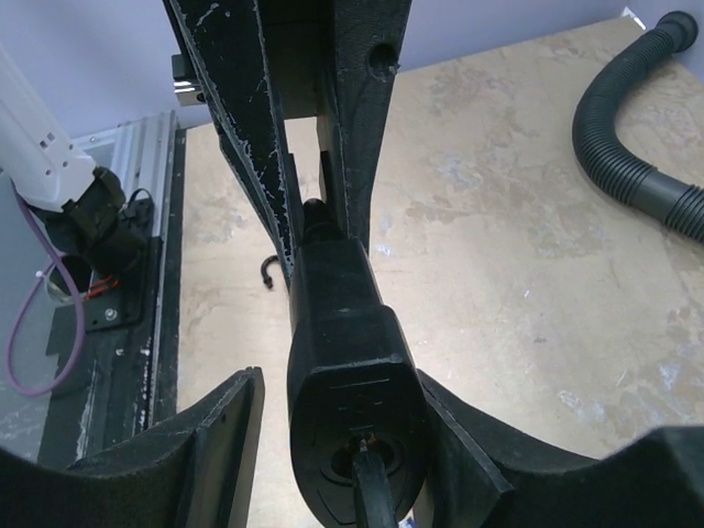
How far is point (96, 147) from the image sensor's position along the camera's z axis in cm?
75.8

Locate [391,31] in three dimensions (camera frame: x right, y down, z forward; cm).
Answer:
(1.0, -5.9, 12.1)

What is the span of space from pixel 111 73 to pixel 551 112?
638mm

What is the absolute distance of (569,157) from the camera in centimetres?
59.4

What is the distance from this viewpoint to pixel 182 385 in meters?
0.500

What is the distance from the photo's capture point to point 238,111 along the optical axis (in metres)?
0.125

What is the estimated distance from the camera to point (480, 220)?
56.0 cm

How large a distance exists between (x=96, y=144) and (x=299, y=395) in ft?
2.691

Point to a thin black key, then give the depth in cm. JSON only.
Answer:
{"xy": [373, 484], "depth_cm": 8.3}

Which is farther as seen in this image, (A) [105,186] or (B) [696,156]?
(B) [696,156]

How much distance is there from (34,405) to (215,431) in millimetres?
540

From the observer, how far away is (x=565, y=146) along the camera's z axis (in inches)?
23.81

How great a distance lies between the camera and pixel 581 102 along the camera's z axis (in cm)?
59.6

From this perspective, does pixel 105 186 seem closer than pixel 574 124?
Yes

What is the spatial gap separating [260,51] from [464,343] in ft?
1.329

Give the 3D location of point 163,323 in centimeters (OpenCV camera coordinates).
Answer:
(-22.0, 7.0, 54.8)

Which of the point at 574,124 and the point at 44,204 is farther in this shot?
the point at 574,124

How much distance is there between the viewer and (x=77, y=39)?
2.165 ft
